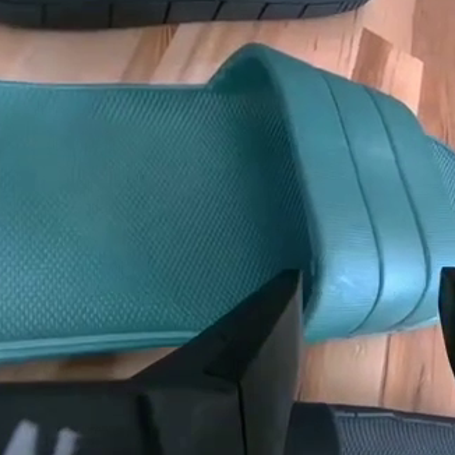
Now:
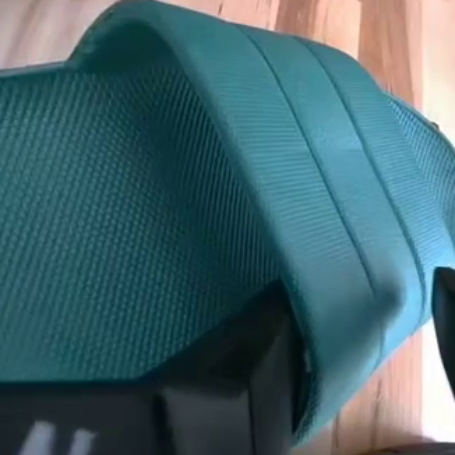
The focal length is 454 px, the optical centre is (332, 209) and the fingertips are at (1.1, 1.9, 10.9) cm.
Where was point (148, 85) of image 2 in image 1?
[253, 108]
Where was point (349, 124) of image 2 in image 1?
[386, 141]
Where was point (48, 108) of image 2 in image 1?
[188, 113]
